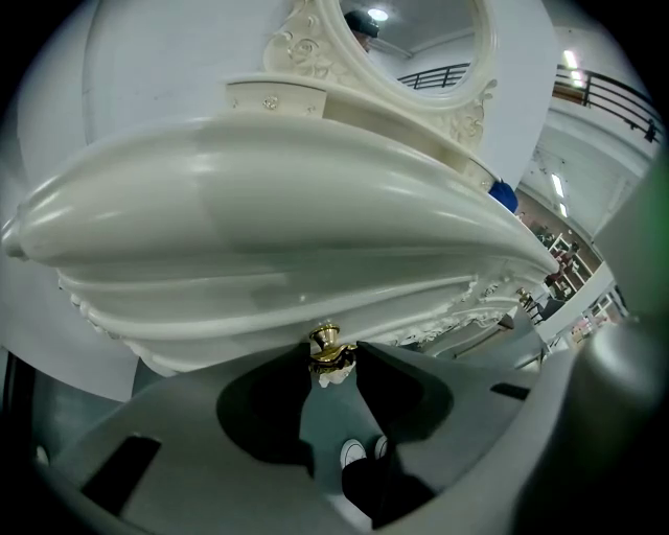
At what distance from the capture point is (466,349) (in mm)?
732

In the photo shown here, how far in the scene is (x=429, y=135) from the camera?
26.4 cm
